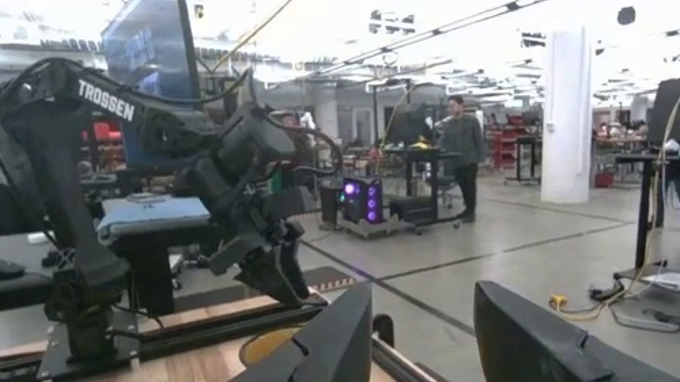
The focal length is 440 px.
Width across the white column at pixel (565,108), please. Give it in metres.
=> 0.58 meters
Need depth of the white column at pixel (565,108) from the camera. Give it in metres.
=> 5.81 meters
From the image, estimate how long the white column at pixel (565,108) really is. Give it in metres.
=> 2.24 meters
